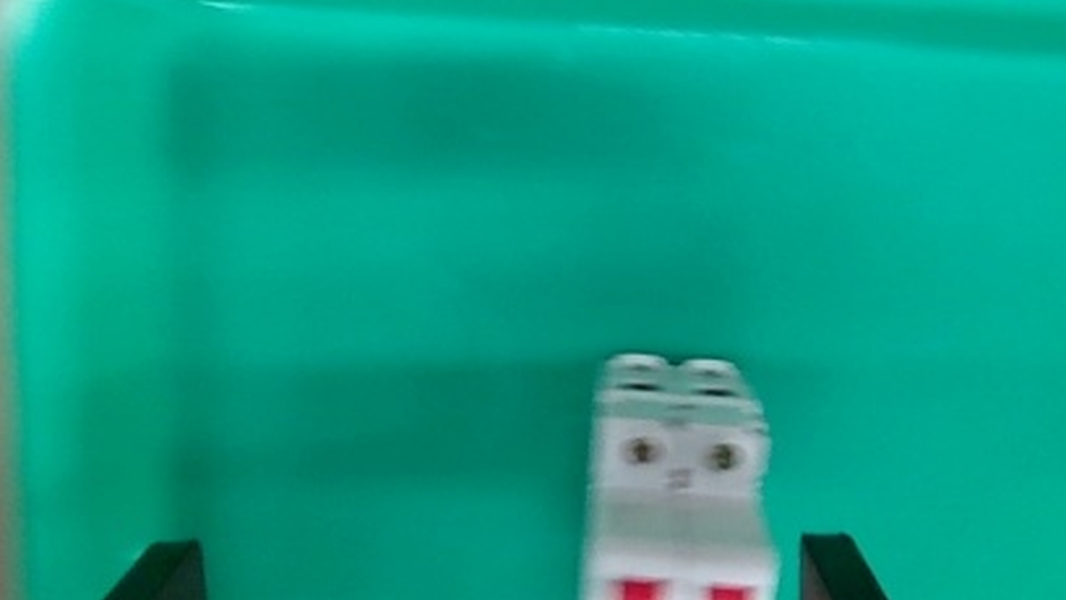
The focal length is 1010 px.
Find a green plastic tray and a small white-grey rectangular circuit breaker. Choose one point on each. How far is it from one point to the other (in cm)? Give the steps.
Green plastic tray: at (123, 343), depth ≈ 25.5 cm
Small white-grey rectangular circuit breaker: at (673, 554), depth ≈ 20.1 cm
Gap across the image ≈ 13.8 cm
Depth gap = 25.5 - 20.1 = 5.4 cm
Total distance = √(gap across the image² + depth gap²) = √(13.8² + 5.4²) = 14.8 cm
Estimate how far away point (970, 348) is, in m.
0.256
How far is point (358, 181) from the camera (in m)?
0.255
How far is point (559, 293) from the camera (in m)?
0.258
